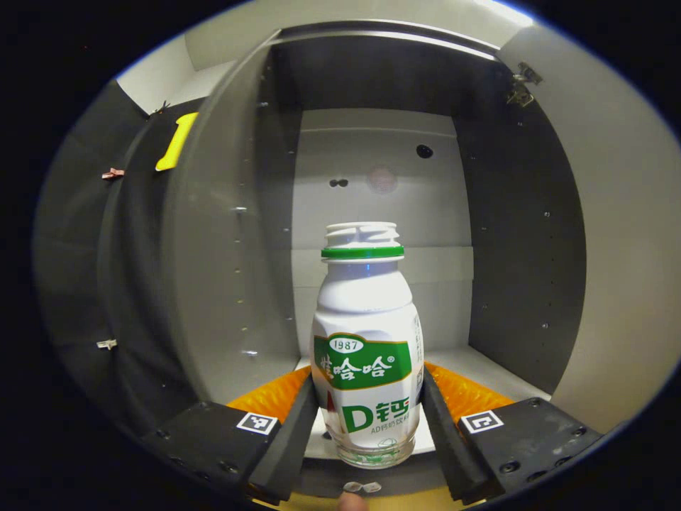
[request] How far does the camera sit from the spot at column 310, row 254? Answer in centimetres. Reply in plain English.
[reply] 42.1 cm.
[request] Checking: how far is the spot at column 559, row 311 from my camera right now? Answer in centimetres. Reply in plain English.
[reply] 17.1 cm.
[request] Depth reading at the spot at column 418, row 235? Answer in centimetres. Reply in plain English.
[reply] It's about 41.9 cm away.
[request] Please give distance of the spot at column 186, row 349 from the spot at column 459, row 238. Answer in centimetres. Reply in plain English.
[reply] 47.4 cm or so.
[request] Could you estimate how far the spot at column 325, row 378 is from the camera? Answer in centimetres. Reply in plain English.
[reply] Its depth is about 9.5 cm.
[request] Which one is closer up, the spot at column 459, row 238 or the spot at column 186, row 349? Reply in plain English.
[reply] Closer: the spot at column 186, row 349
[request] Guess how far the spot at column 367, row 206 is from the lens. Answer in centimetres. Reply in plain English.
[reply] I'd estimate 42.9 cm.
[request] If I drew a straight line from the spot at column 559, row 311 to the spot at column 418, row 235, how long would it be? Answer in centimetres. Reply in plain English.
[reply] Looks like 29.9 cm.
